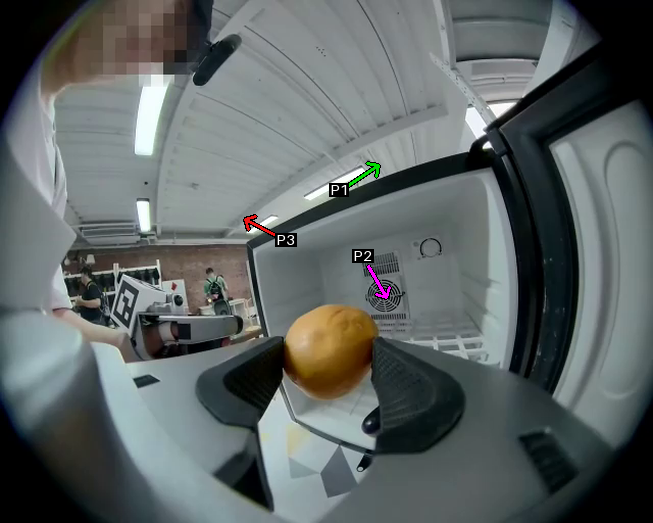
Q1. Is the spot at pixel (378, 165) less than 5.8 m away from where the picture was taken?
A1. Yes

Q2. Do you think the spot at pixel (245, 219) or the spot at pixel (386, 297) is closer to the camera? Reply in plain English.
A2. Looking at the spot at pixel (245, 219) and the spot at pixel (386, 297), what sits nearer the lens is the spot at pixel (386, 297).

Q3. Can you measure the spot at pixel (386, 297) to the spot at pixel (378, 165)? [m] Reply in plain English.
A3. The Euclidean distance from the spot at pixel (386, 297) to the spot at pixel (378, 165) measures 3.05 m.

